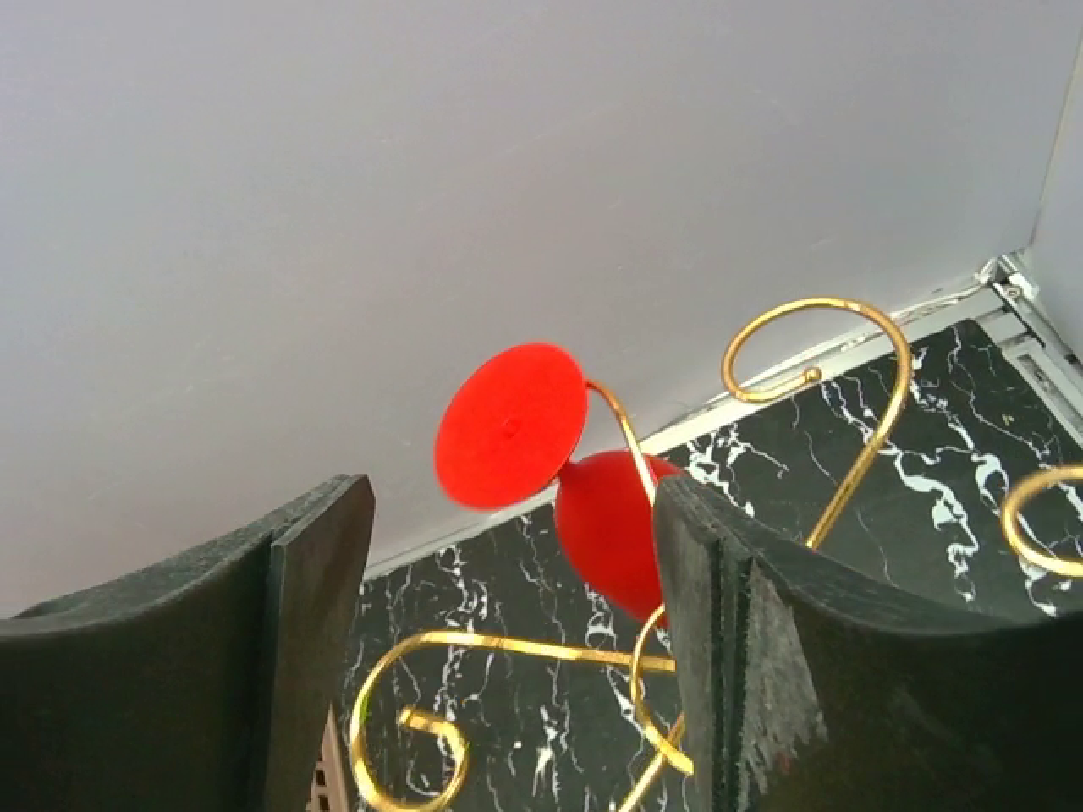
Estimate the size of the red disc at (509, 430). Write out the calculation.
Actual span ≈ 7.3 cm
Edge pixels: (468, 505), (556, 347)
Span in the image = √((556 - 468)² + (505 - 347)²) = 181 px
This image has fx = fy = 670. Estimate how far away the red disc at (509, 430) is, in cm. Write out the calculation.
Distance from the camera = focal length · actual span / span in the image = 670 · 7.3 / 181 = 27.0 cm
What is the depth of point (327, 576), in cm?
11.3
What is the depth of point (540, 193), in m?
0.42
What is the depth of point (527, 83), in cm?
36.5
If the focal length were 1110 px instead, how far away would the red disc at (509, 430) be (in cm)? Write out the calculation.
Distance from the camera = focal length · actual span / span in the image = 1110 · 7.3 / 181 = 44.8 cm
